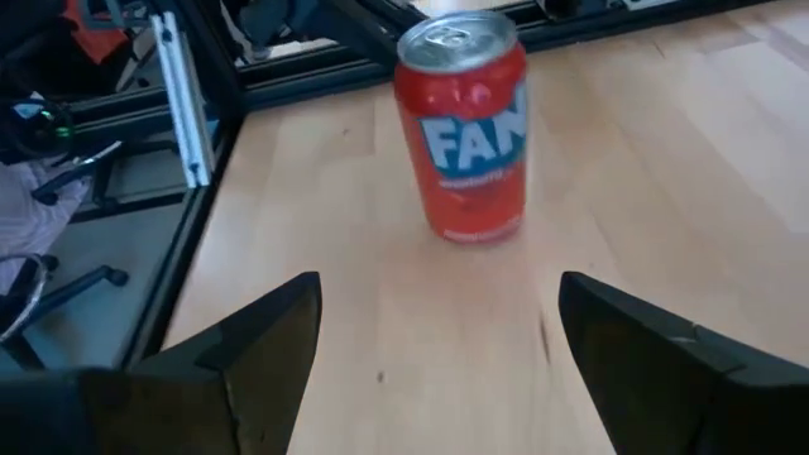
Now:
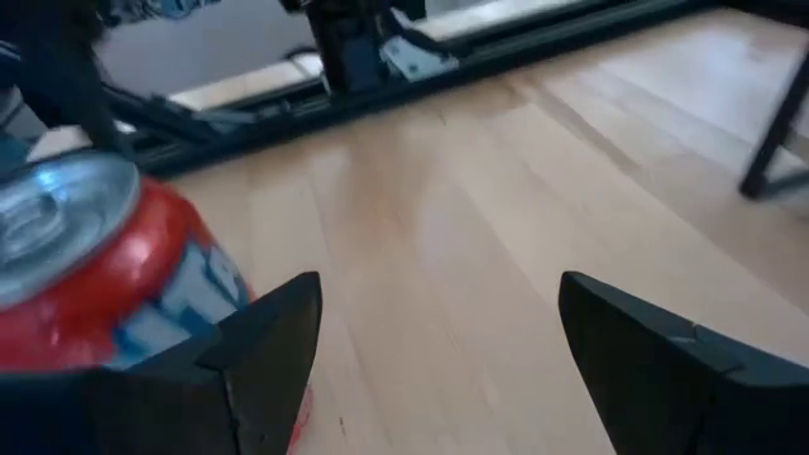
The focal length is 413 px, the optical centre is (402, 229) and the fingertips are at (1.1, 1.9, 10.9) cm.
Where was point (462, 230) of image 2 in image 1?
[685, 147]
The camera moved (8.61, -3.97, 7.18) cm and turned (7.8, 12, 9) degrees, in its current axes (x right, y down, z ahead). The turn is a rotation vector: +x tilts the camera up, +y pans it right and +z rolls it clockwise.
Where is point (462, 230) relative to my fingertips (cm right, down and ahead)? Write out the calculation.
In image 1: (685, 147)
Lens distortion: small
With the camera's turn undone = (685, 147) rotated by (-7.8, -12, -9) degrees = (559, 178)
Shift in x = 559 - 462 = 97 px
Pixels from centre = 559 - 402 = 157 px
Depth = (focal length * move right - pixels from centre * move ahead) / shift = (413 * 8.61 - 157 * 7.18) / 97 = (3555.93 - 1127.26) / 97 = 2428.67 / 97 = 25.0 cm
Right of the camera = (x - centre x) * depth / focal length = (462 - 402) * 25.0 / 413 = 3.6 cm
Down from the camera = (y - centre y) * depth / focal length = (230 - 229) * 25.0 / 413 = 0.1 cm
From the fingertips = (right, down, depth) - fingertips = (3.6, 0.1, 25.0) - (1.1, 1.9, 10.9) = (2.5, -1.8, 14.1) cm
If I closed now, would that point be between the fingertips? no
